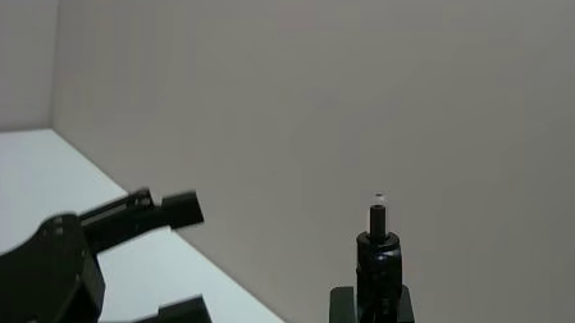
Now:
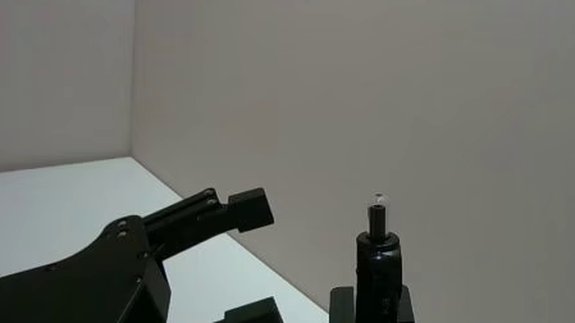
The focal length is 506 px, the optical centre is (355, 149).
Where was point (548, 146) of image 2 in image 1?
[456, 157]
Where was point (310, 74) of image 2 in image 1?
[244, 68]
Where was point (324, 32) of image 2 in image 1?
[260, 29]
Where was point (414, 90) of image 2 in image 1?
[341, 94]
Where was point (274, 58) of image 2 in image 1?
[209, 48]
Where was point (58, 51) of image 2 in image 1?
out of view
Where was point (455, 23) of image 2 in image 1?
[382, 37]
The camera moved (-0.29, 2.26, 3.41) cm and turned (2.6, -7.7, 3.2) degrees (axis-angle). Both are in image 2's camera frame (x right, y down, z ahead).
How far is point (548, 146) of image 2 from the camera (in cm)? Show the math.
In image 1: (456, 157)
Lens distortion: small
With the camera's turn undone = (456, 157) rotated by (-2.6, 7.7, -3.2) degrees = (530, 173)
Disparity in y = 173 − 146 = 27 px
Pixels from centre = 173 − 149 = 24 px
Depth = (focal length × move down − pixels from centre × move ahead) / disparity = (506 × 2.26 − 24 × 3.41) / 27 = (1143.56 − 81.84) / 27 = 1061.72 / 27 = 39.3 cm
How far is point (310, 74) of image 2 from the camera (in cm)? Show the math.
In image 1: (244, 68)
Lens distortion: small
With the camera's turn undone = (244, 68) rotated by (-2.6, 7.7, -3.2) degrees = (310, 97)
Disparity in y = 97 − 74 = 23 px
Pixels from centre = 97 − 149 = -52 px
Depth = (focal length × move down − pixels from centre × move ahead) / disparity = (506 × 2.26 − (-52) × 3.41) / 23 = (1143.56 − (-177.32)) / 23 = 1320.88 / 23 = 57.4 cm
